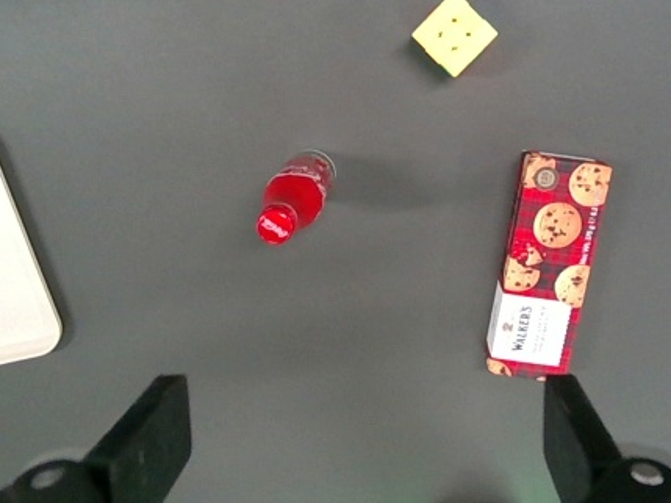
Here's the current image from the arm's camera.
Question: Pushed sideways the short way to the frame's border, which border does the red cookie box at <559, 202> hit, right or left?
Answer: right

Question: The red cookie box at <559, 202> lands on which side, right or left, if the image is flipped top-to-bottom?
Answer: right

